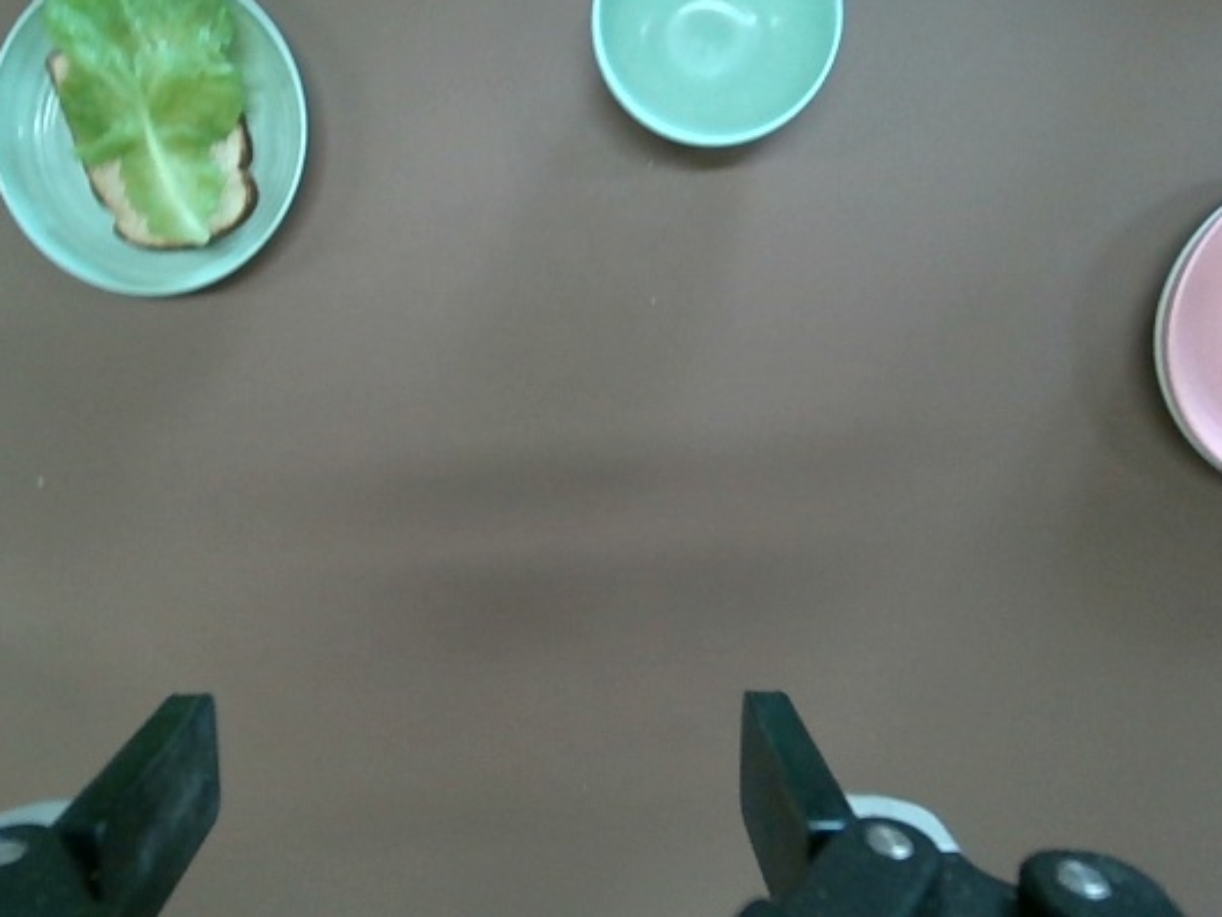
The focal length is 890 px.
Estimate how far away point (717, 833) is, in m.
0.580
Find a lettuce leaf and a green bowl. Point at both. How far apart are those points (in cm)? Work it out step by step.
Lettuce leaf: pixel (150, 90), depth ≈ 51.9 cm
Green bowl: pixel (717, 3), depth ≈ 51.3 cm
Difference in the image plane ≈ 33.5 cm
Depth difference = 51.9 - 51.3 = 0.6 cm
Total distance = sqrt(difference in the image plane^2 + depth difference^2) = sqrt(33.5^2 + 0.6^2) = 33.5 cm
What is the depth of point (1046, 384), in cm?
53.9
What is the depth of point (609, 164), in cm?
54.2
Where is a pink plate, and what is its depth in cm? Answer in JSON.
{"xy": [1211, 309], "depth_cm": 52.3}
